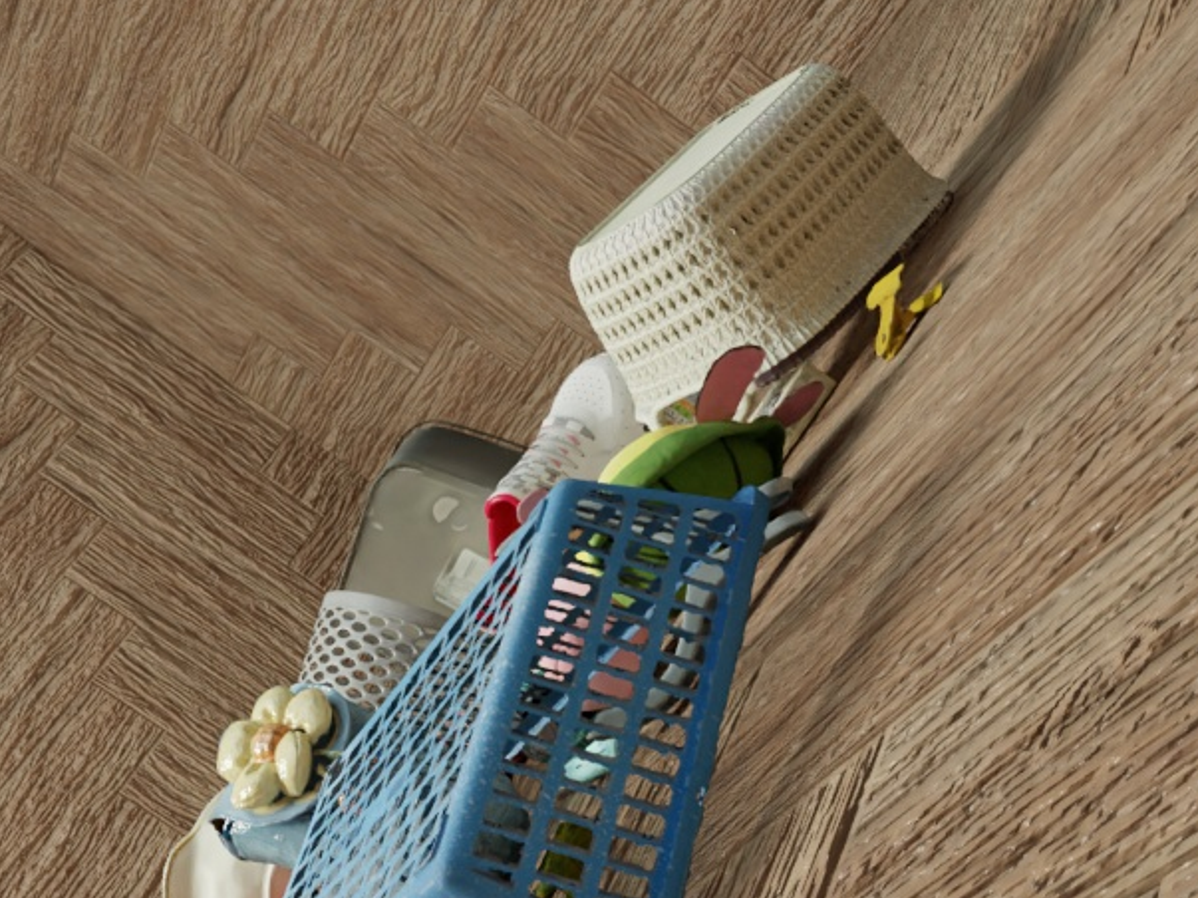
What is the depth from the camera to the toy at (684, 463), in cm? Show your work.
Edges: (814, 370), (649, 706)
Real size parallel to the image plane ≈ 21.5 cm
Size in the image = √((814 - 649)² + (706 - 370)²) = 374 px
Focal length ≈ 1820 px
Depth = focal length × real size / size in the image = 1820 × 21.5 / 374 = 104.6 cm
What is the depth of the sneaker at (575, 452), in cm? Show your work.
Edges: (485, 529), (629, 390)
Real size parallel to the image plane ≈ 14.0 cm
Size in the image = √((629 - 485)² + (529 - 390)²) = 200 px
Depth = focal length × real size / size in the image = 1820 × 14.0 / 200 = 127.4 cm
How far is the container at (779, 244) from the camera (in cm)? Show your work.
Edges: (613, 362), (883, 119)
Real size parallel to the image plane ≈ 23.4 cm
Size in the image = √((883 - 613)² + (362 - 119)²) = 363 px
Depth = focal length × real size / size in the image = 1820 × 23.4 / 363 = 117.3 cm
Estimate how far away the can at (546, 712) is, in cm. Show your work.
Edges: (517, 741), (608, 741)
Real size parallel to the image plane ≈ 5.9 cm
Size in the image = 608 - 517 = 91 px
Depth = focal length × real size / size in the image = 1820 × 5.9 / 91 = 118.0 cm
